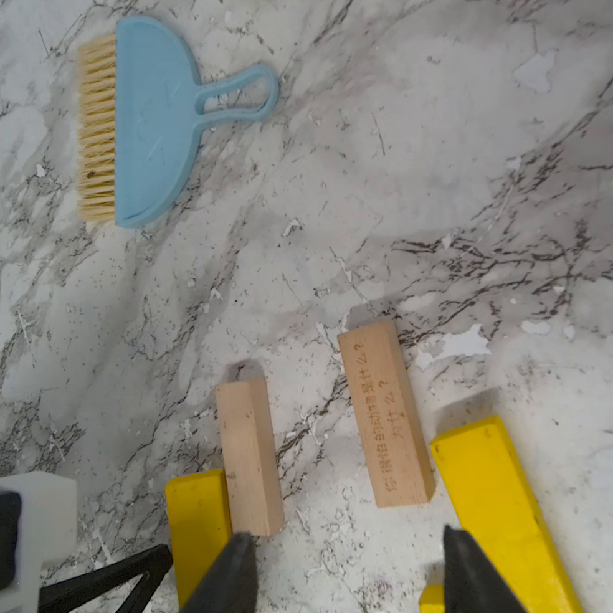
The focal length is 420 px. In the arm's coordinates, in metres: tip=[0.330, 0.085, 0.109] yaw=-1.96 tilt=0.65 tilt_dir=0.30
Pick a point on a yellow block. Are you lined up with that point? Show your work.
Yellow block: pixel (478, 465)
Where the gripper would land if lowered straight down: (433, 454)
Error right in the image ~ 0.018 m
Error up in the image ~ -0.002 m
Image right, in the arm's axes = (cos(yaw), sin(yaw)) = (cos(-1.96), sin(-1.96)) = (-0.379, -0.925)
Image up, in the arm's axes = (-sin(yaw), cos(yaw)) = (0.925, -0.379)
Move = error right * image right + error up * image up = 0.018 * (-0.379, -0.925) + (-0.002) * (0.925, -0.379) = (-0.009, -0.016) m
New position = tip + move = (0.330, 0.085) + (-0.009, -0.016) = (0.321, 0.069) m
Length of the move = sqrt((-0.009)**2 + (-0.016)**2) = 0.018 m
Lined up (within 0.02 m)? 0.018 < 0.02, so yes
